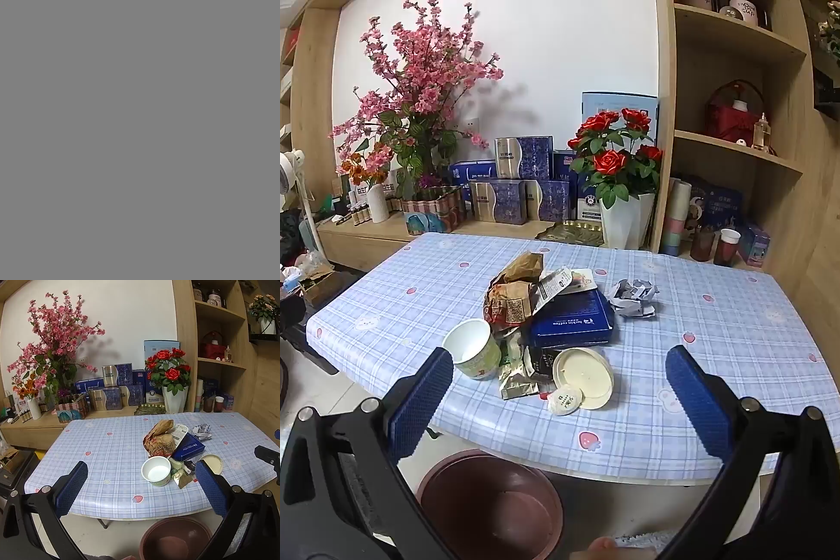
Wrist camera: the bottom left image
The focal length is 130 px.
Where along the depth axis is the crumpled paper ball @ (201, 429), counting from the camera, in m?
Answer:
The crumpled paper ball @ (201, 429) sits 0.520 m from the camera.
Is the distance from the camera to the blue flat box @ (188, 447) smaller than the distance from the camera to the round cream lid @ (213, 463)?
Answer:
No
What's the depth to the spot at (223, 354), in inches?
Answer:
The range from the camera to the spot at (223, 354) is 30.2 in.
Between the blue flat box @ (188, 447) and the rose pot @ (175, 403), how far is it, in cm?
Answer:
The direct distance between the rose pot @ (175, 403) and the blue flat box @ (188, 447) works out to 40.7 cm.
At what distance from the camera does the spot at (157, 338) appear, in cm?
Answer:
The spot at (157, 338) sits 91.6 cm from the camera.
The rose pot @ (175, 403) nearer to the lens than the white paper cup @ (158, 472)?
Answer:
No
